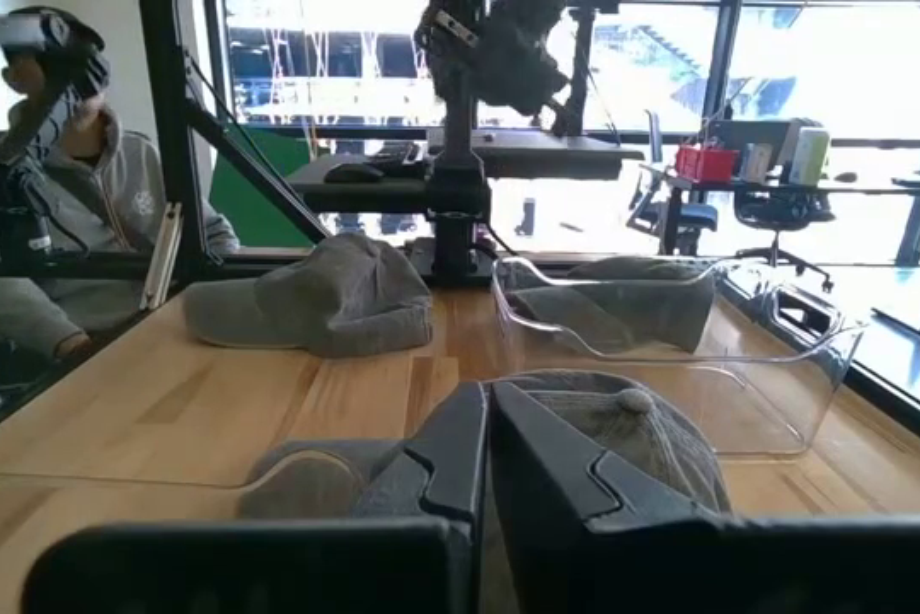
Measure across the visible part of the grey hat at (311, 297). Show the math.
True size ≈ 26.9 cm
Edge pixels: (184, 307), (427, 289)
Size in pixels = √((427 − 184)² + (307 − 289)²) = 244 px
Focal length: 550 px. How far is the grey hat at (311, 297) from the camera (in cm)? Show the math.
Distance from the camera = focal length × true size ÷ size in pixels = 550 × 26.9 ÷ 244 = 60.6 cm
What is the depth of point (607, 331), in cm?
61.1
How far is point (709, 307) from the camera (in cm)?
63.5
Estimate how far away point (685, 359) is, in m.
0.557
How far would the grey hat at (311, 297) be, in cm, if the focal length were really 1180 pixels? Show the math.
Distance from the camera = focal length × true size ÷ size in pixels = 1180 × 26.9 ÷ 244 = 130.1 cm
